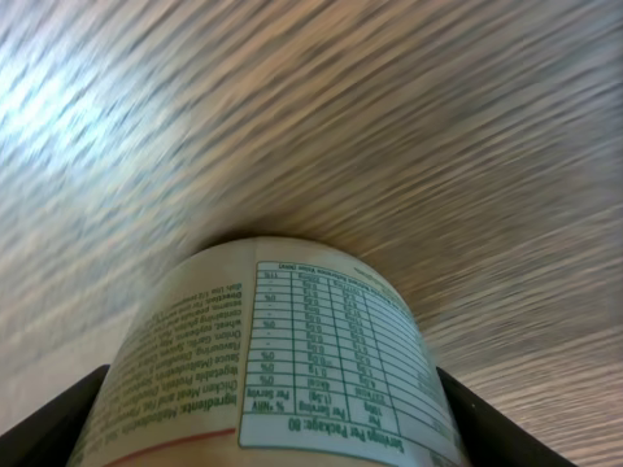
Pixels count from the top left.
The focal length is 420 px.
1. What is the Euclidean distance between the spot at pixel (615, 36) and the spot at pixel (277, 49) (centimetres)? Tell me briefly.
Around 5.5 cm, point to point.
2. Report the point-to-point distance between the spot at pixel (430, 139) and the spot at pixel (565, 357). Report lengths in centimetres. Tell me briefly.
Best guess: 7.0 cm.
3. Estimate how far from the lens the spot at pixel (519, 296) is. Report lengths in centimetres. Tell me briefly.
10.1 cm from the camera.
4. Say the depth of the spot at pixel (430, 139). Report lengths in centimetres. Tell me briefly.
8.1 cm, roughly.
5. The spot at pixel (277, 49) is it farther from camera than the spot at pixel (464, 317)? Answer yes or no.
No.
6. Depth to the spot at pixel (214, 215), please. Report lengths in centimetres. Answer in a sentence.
It's roughly 9.0 cm from the lens.
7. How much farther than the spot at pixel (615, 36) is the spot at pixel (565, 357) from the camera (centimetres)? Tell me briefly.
3.9 cm farther.
